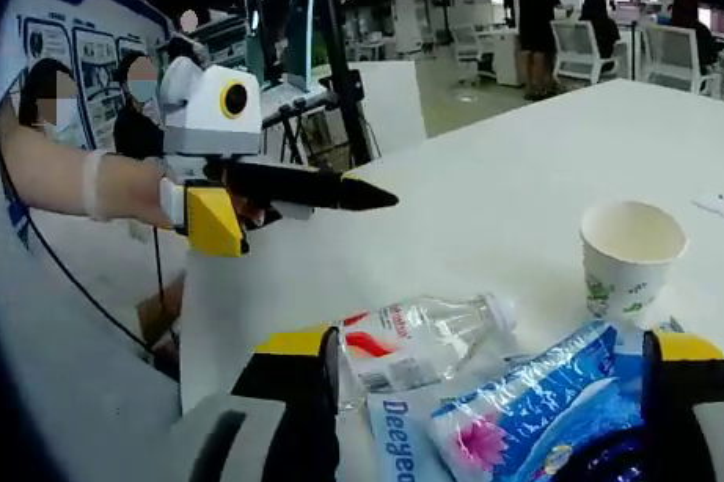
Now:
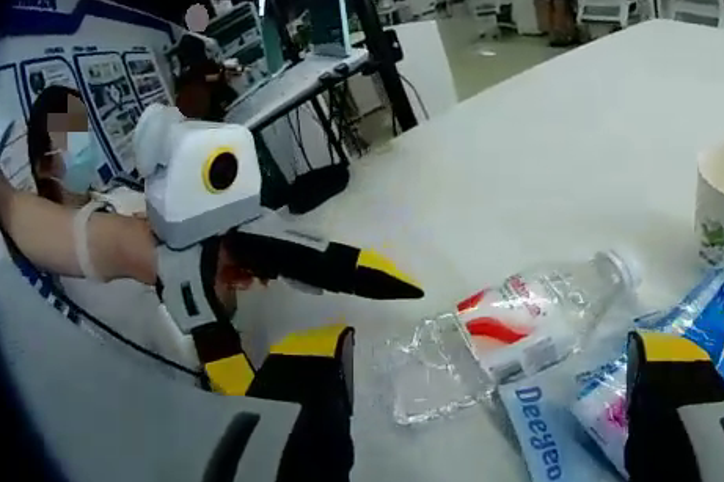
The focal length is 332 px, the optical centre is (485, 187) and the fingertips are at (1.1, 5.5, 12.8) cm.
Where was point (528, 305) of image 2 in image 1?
[397, 328]
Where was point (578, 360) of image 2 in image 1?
[448, 385]
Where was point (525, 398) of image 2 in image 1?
[391, 409]
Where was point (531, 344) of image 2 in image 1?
[395, 361]
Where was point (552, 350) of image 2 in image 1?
[416, 371]
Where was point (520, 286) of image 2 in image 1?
[396, 312]
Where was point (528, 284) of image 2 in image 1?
[402, 311]
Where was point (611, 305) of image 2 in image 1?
[486, 341]
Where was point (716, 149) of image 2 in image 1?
[606, 209]
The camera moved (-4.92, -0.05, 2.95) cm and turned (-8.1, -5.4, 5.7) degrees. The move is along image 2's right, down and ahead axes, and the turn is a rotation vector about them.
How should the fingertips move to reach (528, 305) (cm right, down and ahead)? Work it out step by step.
In image 1: (397, 328)
Lens distortion: too large to triangulate
Estimated depth ≈ 16.4 cm
Right of the camera ≈ 2.2 cm
Down from the camera ≈ 6.2 cm
Offset = (right, down, depth) − fingertips = (2.2, 6.2, 16.4) − (1.1, 5.5, 12.8) = (1.1, 0.7, 3.6) cm
Would closing now pinch that exact spot? no
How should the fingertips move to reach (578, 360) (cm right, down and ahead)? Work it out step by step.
In image 1: (448, 385)
Lens distortion: too large to triangulate
Estimated depth ≈ 17.2 cm
Right of the camera ≈ 5.5 cm
Down from the camera ≈ 10.3 cm
Offset = (right, down, depth) − fingertips = (5.5, 10.3, 17.2) − (1.1, 5.5, 12.8) = (4.4, 4.8, 4.4) cm
Would closing now pinch that exact spot? no
